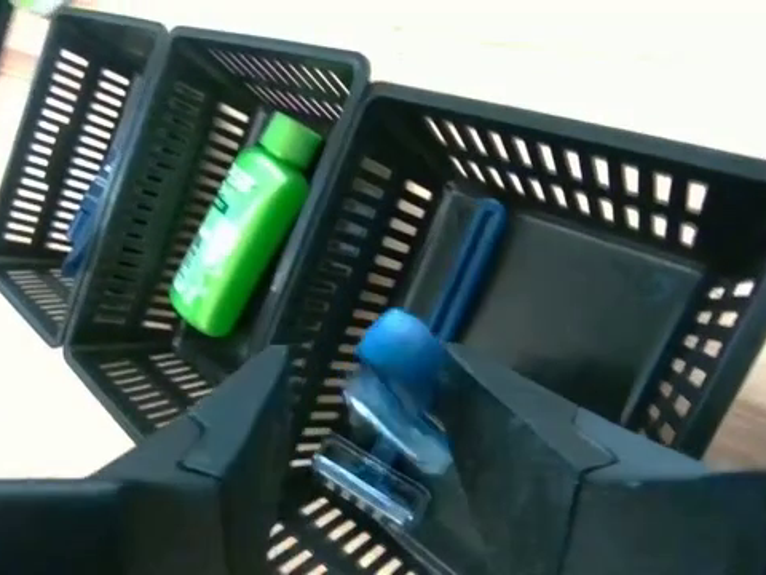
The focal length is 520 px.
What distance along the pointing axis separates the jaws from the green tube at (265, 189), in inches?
Close to 4.6 in.
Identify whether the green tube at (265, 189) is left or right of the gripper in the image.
My answer: left.
